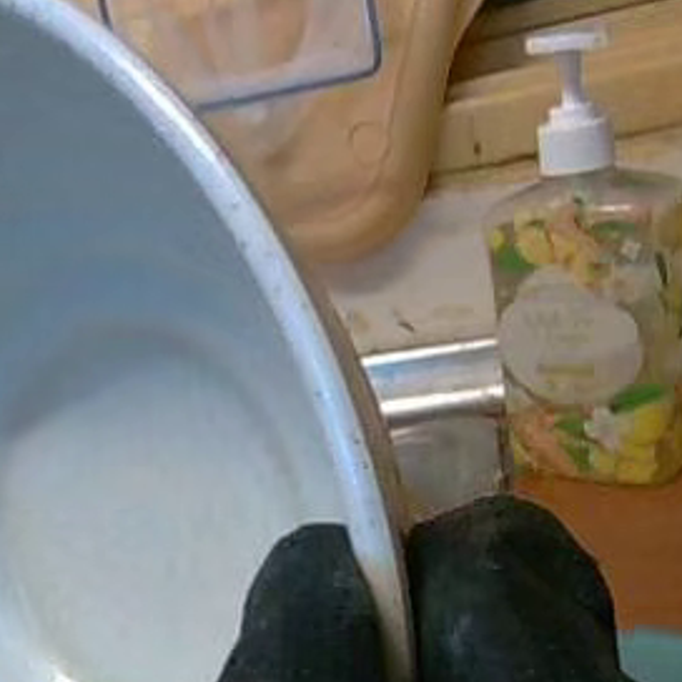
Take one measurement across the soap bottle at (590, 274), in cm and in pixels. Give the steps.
True size ≈ 18.0 cm
Opposite edges: (577, 30), (601, 481)
Apparent size = √((601 − 577)² + (481 − 30)²) = 452 px
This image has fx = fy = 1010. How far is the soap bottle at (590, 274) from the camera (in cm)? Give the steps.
Distance from the camera = focal length × true size ÷ apparent size = 1010 × 18.0 ÷ 452 = 40.2 cm
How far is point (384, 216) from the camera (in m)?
0.523
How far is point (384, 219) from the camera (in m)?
0.524
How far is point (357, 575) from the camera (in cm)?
8.0
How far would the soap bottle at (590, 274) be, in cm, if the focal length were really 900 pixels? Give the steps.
Distance from the camera = focal length × true size ÷ apparent size = 900 × 18.0 ÷ 452 = 35.8 cm
